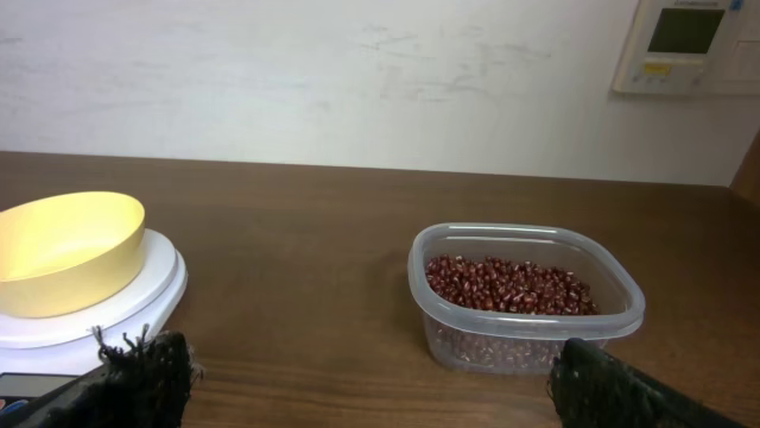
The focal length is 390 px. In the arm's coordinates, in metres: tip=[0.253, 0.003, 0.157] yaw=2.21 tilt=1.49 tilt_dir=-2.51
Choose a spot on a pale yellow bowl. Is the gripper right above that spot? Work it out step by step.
Pale yellow bowl: pixel (64, 279)
Where the gripper would land: below the image
Error right in the image ≈ -0.204 m
Error up in the image ≈ 0.133 m
Image right, in the arm's axes = (cos(yaw), sin(yaw)) = (cos(2.21), sin(2.21)) = (-0.597, 0.803)
Image up, in the arm's axes = (-sin(yaw), cos(yaw)) = (-0.803, -0.597)
Move = error right · image right + error up · image up = -0.204 · (-0.597, 0.803) + 0.133 · (-0.803, -0.597) = (0.015, -0.243) m
New position = tip + move = (0.253, 0.003) + (0.015, -0.243) = (0.268, -0.240) m
Distance to move = √(0.015² + (-0.243)²) = 0.243 m
Lined up (within 0.02 m)? 0.243 ≥ 0.02, so no
